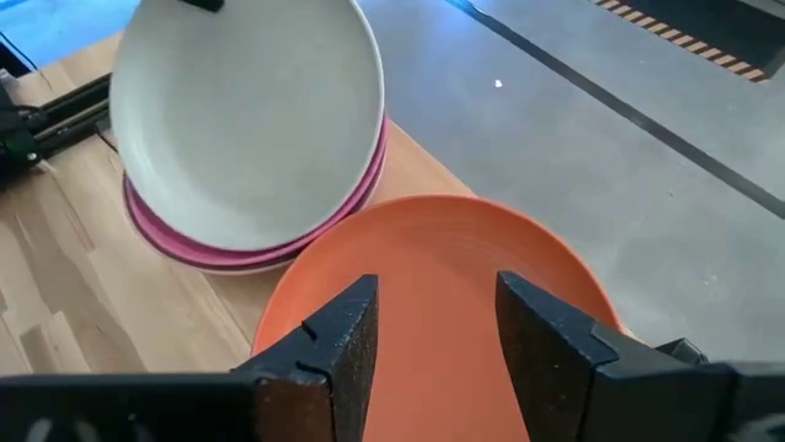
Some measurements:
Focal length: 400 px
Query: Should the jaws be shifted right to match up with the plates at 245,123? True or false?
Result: False.
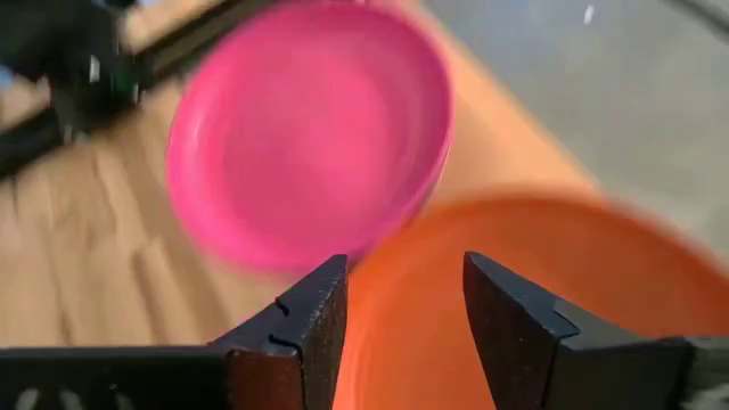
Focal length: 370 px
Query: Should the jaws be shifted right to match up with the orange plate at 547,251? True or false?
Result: True.
